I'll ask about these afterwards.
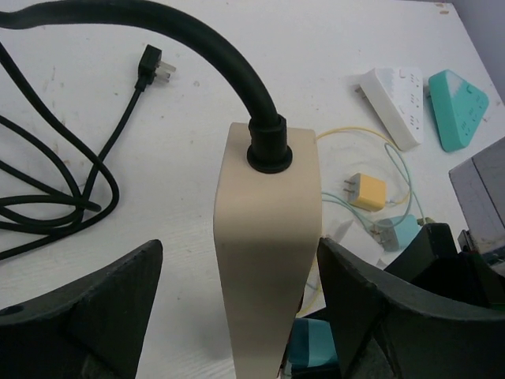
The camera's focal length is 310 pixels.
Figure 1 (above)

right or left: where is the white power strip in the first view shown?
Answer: right
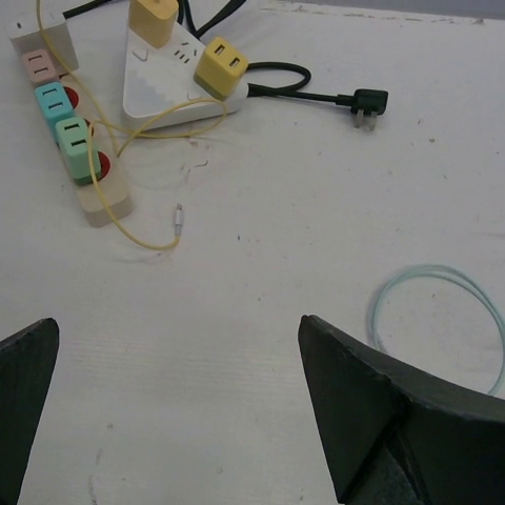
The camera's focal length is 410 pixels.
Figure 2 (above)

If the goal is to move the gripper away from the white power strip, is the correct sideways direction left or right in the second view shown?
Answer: right
